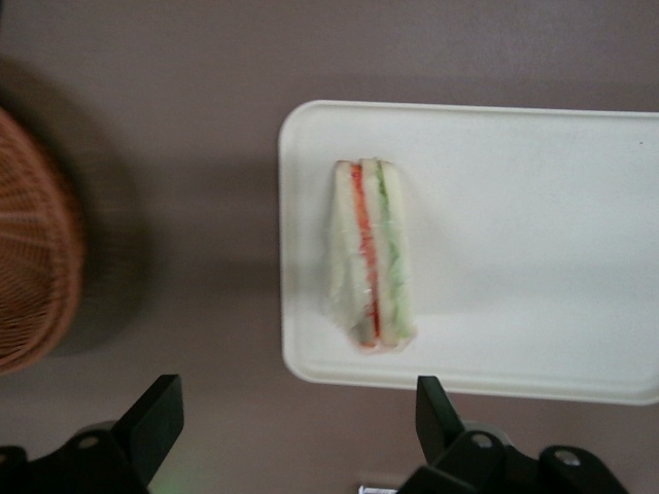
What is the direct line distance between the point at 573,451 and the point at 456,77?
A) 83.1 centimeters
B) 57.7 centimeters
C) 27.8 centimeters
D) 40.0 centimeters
C
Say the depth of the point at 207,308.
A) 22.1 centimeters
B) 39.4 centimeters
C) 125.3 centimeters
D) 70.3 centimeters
B
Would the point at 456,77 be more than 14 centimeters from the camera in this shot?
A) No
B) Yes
B
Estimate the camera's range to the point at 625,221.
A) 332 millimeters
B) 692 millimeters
A
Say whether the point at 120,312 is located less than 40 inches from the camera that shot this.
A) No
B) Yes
B
